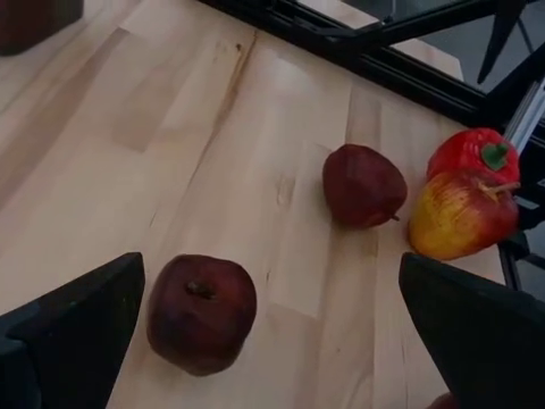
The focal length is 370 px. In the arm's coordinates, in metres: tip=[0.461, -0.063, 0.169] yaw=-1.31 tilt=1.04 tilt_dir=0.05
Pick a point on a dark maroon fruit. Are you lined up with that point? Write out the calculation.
Dark maroon fruit: pixel (201, 327)
Where the gripper would land if lowered straight down: (195, 363)
Gap right in the picture ≈ -0.001 m
Gap up in the picture ≈ 0.014 m
Picture right, in the arm's axes = (cos(yaw), sin(yaw)) = (cos(-1.31), sin(-1.31)) = (0.258, -0.966)
Picture up, in the arm's axes = (-sin(yaw), cos(yaw)) = (0.966, 0.258)
Move = gap right · picture right + gap up · picture up = -0.001 · (0.258, -0.966) + 0.014 · (0.966, 0.258) = (0.013, 0.005) m
New position = tip + move = (0.461, -0.063) + (0.013, 0.005) = (0.474, -0.058) m
Length of the move = √(0.013² + 0.005²) = 0.014 m
Lined up (within 0.02 m)? 0.014 < 0.02, so yes
